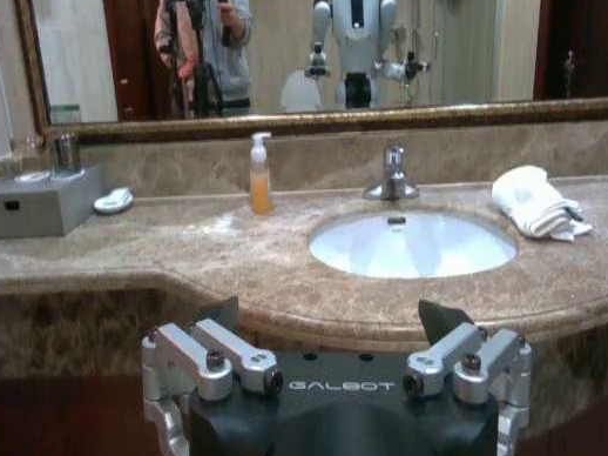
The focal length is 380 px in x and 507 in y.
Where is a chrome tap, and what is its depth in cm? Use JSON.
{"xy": [396, 176], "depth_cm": 83.5}
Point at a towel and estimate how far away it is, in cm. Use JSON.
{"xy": [534, 202], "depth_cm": 68.5}
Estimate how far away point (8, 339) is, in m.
0.715
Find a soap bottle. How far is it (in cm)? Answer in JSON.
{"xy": [261, 176], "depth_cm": 82.0}
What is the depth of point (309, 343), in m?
0.506
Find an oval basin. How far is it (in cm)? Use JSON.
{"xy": [411, 242], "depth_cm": 68.7}
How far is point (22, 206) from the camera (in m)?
0.773
